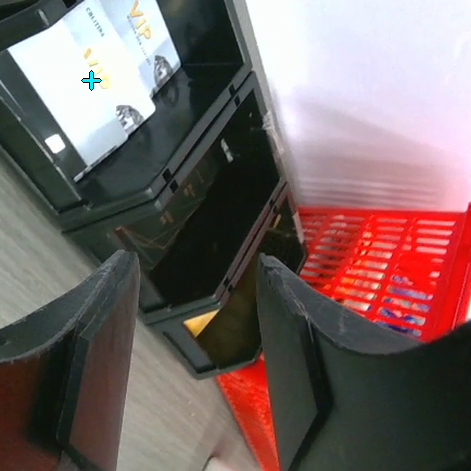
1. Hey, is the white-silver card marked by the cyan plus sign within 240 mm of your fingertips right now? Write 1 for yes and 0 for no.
1
